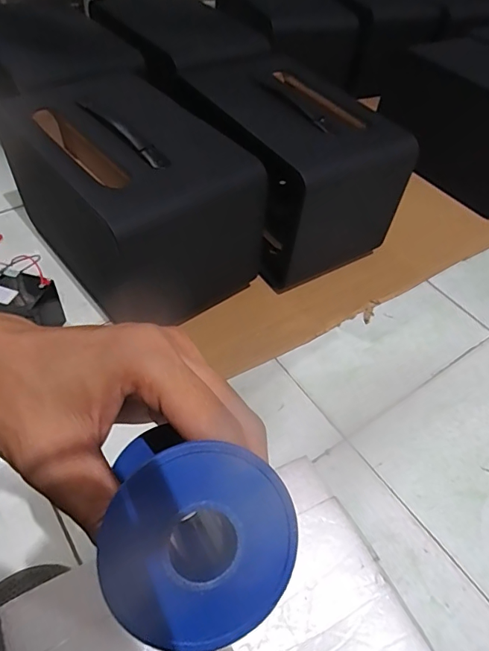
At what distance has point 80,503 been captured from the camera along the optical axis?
15.7cm

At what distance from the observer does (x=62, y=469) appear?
158 millimetres

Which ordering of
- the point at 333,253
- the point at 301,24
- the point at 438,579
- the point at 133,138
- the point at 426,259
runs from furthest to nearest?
the point at 301,24
the point at 426,259
the point at 333,253
the point at 133,138
the point at 438,579

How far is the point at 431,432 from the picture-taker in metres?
0.715

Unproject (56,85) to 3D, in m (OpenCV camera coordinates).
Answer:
(-0.330, -0.421, 0.799)

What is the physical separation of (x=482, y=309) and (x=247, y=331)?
48.2 centimetres

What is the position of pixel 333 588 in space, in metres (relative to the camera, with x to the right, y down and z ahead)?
(0.056, 0.165, 0.285)

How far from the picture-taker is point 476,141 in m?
0.991

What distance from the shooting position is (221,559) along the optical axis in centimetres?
14.7

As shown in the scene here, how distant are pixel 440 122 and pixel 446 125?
15 millimetres

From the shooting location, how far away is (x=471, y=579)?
1.933ft

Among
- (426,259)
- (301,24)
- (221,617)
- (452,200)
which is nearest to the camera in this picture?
(221,617)

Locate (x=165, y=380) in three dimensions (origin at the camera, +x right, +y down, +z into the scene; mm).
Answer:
(-28, 19, 161)

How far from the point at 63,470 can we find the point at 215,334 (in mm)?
637

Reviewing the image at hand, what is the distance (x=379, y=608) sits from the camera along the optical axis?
27.9 cm

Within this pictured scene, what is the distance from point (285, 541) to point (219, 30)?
114.9 centimetres

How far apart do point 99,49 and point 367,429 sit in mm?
864

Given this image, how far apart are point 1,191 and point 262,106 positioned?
62.1 cm

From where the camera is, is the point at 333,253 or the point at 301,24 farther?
the point at 301,24

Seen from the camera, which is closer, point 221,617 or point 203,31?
point 221,617

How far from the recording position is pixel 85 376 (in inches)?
6.51

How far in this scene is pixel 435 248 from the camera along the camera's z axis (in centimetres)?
100.1

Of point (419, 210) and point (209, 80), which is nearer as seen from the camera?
point (209, 80)
